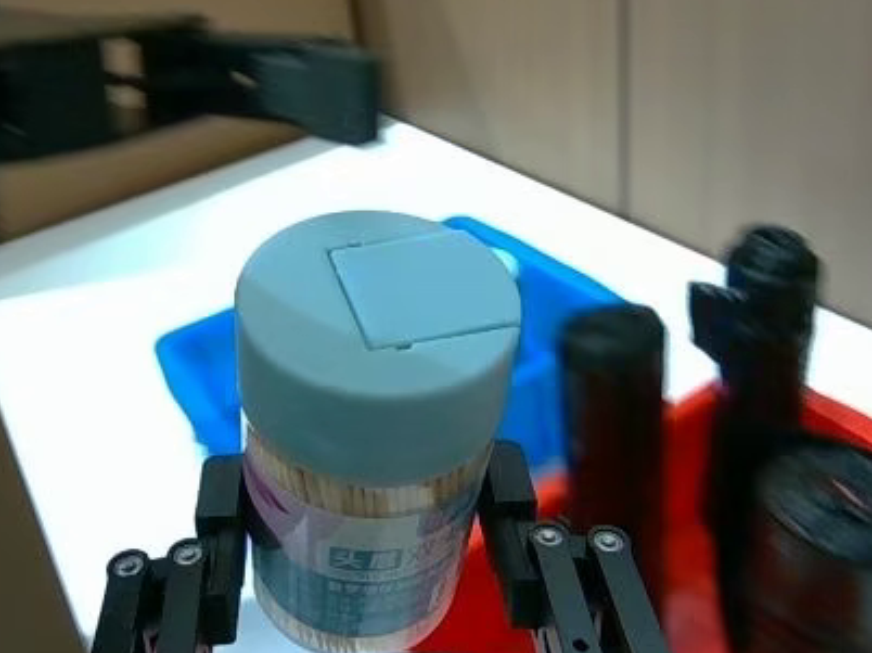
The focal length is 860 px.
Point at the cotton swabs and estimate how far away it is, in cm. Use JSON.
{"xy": [376, 408], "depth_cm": 12.1}
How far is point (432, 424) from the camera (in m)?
0.125
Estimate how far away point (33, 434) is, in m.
0.565
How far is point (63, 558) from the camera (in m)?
0.466
